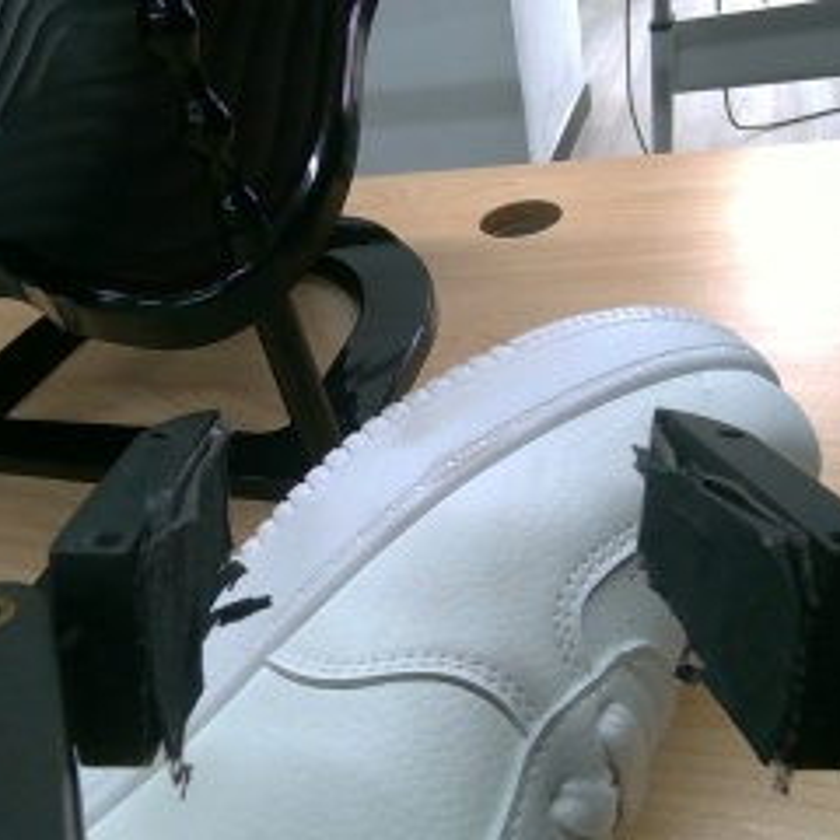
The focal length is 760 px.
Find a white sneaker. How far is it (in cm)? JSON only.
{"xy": [439, 698], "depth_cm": 12.5}
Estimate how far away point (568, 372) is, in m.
0.158
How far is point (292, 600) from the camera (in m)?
0.144
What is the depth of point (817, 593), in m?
0.067
